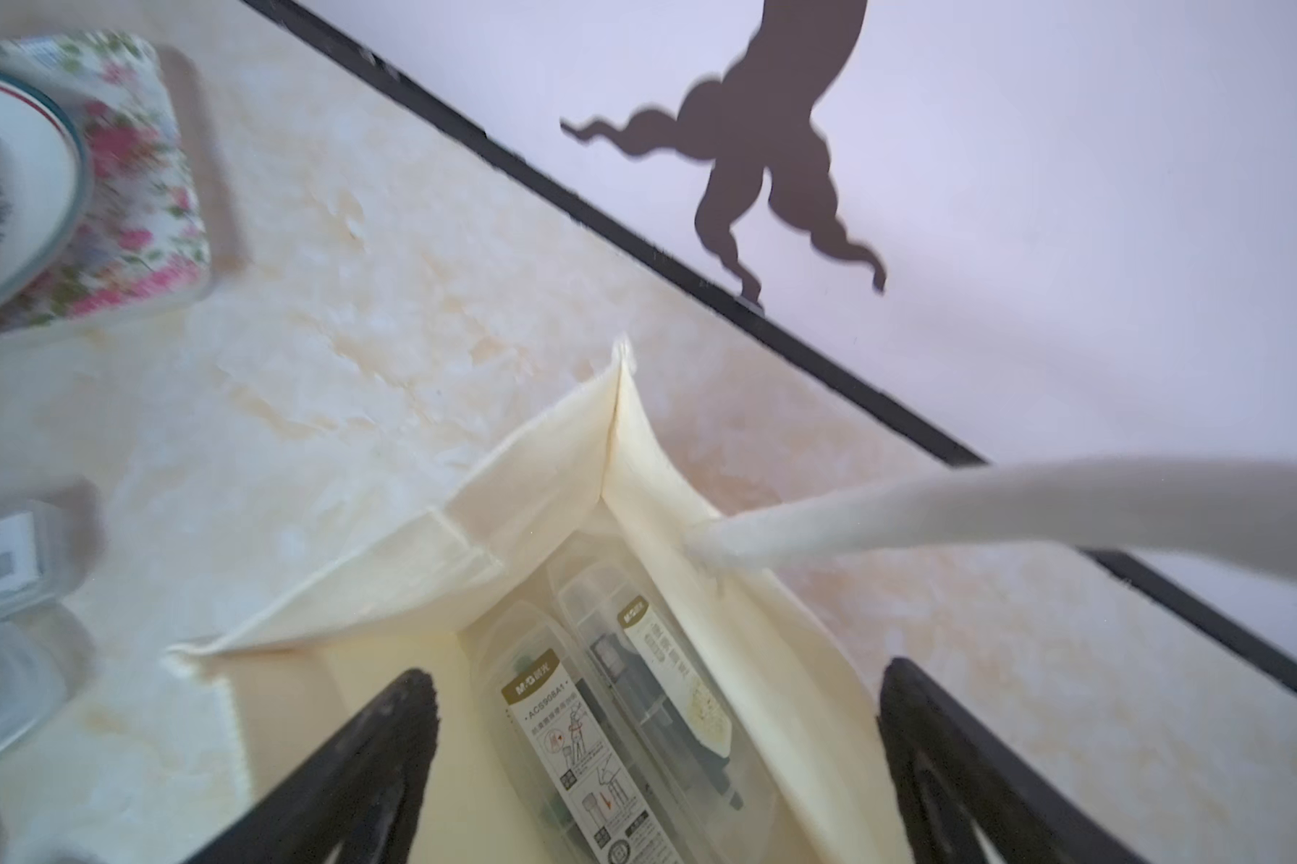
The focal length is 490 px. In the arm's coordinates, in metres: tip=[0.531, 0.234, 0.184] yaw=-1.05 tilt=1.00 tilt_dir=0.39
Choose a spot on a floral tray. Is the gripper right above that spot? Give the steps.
Floral tray: pixel (132, 260)
Spot straight below the gripper: (596, 707)
Offset right in the image ≈ -0.272 m
Offset up in the image ≈ 0.197 m
Image right, in the arm's axes = (cos(yaw), sin(yaw)) = (cos(-1.05), sin(-1.05)) = (0.498, -0.867)
Image up, in the arm's axes = (-sin(yaw), cos(yaw)) = (0.867, 0.498)
Move = offset right · image right + offset up · image up = -0.272 · (0.498, -0.867) + 0.197 · (0.867, 0.498) = (0.035, 0.334) m
Target = tip + move = (0.531, 0.234) + (0.035, 0.334) = (0.566, 0.568) m
Distance to move = √(0.035² + 0.334²) = 0.336 m
Lined up (within 0.02 m)? 0.336 ≥ 0.02, so no
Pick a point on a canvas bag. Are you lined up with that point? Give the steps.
Canvas bag: pixel (373, 616)
Spot straight below the gripper: (596, 707)
Offset right in the image ≈ -0.069 m
Offset up in the image ≈ 0.016 m
Image right, in the arm's axes = (cos(yaw), sin(yaw)) = (cos(-1.05), sin(-1.05)) = (0.498, -0.867)
Image up, in the arm's axes = (-sin(yaw), cos(yaw)) = (0.867, 0.498)
Move = offset right · image right + offset up · image up = -0.069 · (0.498, -0.867) + 0.016 · (0.867, 0.498) = (-0.020, 0.068) m
Target = tip + move = (0.531, 0.234) + (-0.020, 0.068) = (0.511, 0.302) m
Distance to move = √((-0.020)² + 0.068²) = 0.071 m
Lined up (within 0.02 m)? 0.071 ≥ 0.02, so no
